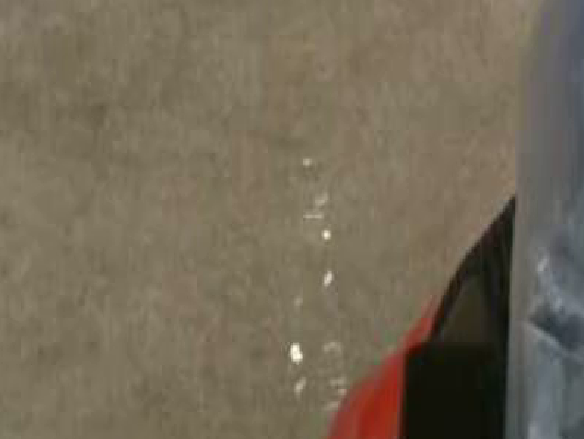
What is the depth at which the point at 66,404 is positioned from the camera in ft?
1.458

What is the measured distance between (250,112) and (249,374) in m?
0.169

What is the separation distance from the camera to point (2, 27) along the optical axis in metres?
0.583

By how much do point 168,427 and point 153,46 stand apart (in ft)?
0.795

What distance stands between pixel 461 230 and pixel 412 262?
47 millimetres

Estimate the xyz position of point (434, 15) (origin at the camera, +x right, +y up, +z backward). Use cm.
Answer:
(12.7, 13.5, -64.3)

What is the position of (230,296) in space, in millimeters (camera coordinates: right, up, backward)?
(-39, -39, -488)

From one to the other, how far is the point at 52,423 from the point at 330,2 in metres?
0.345

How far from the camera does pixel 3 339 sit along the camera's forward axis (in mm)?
462

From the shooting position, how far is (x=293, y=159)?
21.57 inches

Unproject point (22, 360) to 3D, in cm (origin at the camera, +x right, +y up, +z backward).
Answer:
(-15.5, -6.4, -45.6)

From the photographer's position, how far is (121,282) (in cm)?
48.7

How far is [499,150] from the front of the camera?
1.879 ft

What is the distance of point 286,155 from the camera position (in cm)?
55.0

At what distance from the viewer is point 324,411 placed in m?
0.452

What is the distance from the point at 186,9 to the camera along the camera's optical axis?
0.612 m

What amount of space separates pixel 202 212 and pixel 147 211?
0.035 metres
